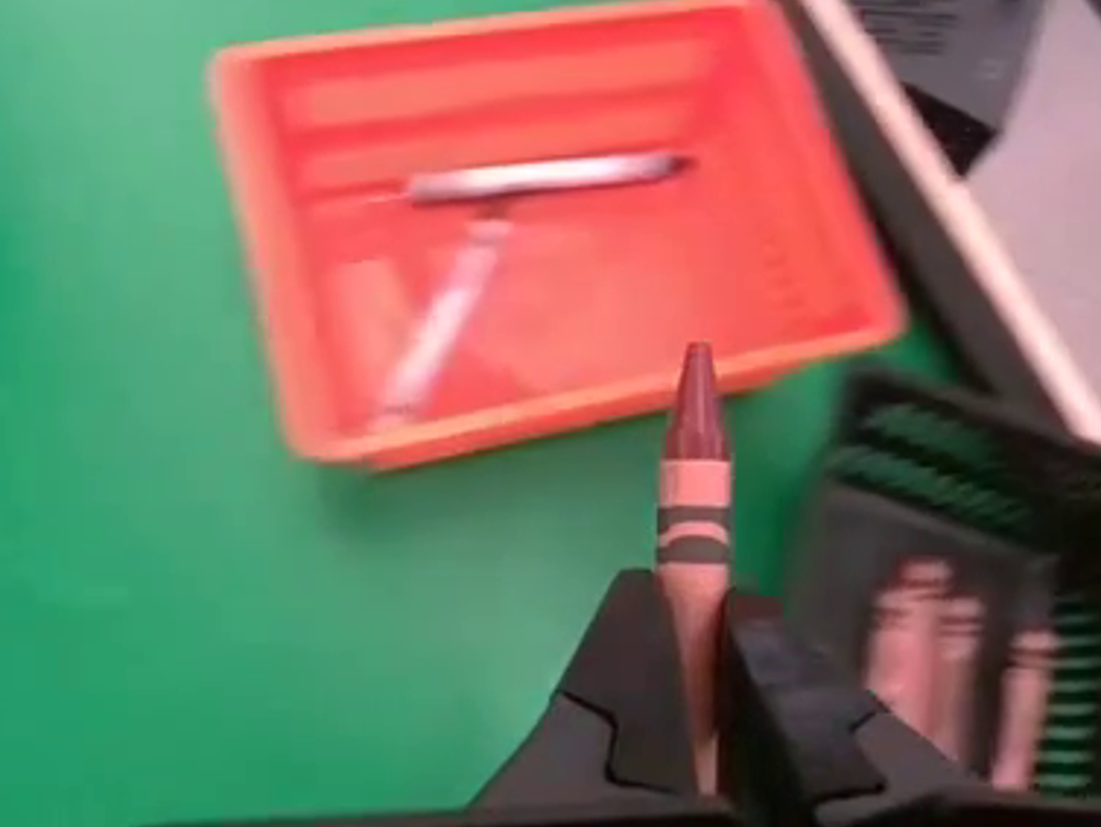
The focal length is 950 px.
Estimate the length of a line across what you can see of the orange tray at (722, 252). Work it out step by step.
True size ≈ 16.6 cm
Edge pixels: (252, 271), (831, 143)
Apparent size = sqrt((831 - 252)^2 + (271 - 143)^2) = 593 px
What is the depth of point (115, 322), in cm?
27.6
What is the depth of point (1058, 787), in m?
0.266
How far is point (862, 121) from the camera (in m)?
0.334
